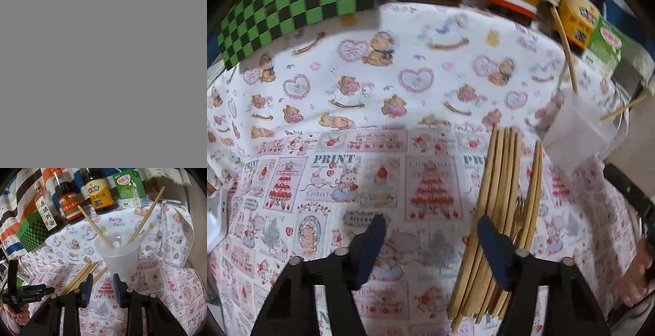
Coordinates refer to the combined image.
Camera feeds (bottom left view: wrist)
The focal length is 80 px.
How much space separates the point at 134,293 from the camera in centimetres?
7.2

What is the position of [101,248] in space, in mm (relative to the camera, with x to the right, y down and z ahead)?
(-3, -13, 145)

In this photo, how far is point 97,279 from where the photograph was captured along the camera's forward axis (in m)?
0.214

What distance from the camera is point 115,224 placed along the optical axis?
0.184m

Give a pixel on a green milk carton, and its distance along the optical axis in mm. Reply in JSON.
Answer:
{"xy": [129, 190], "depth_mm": 136}

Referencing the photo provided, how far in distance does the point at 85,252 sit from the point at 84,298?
20.2 centimetres

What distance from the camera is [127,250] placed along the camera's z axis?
129mm

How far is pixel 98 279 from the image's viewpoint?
0.214 metres

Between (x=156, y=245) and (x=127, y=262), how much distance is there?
137 millimetres

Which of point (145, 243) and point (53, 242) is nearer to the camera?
point (145, 243)

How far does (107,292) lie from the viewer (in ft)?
0.572

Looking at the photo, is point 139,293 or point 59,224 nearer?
point 139,293

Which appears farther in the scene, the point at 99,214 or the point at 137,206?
the point at 99,214

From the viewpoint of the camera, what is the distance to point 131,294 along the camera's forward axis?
0.072m

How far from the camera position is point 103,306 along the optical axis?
0.147 metres

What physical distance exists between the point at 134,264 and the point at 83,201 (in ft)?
0.906

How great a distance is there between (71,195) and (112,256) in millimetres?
215

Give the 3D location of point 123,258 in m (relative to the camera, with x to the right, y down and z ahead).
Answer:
(0.037, 0.006, 0.138)
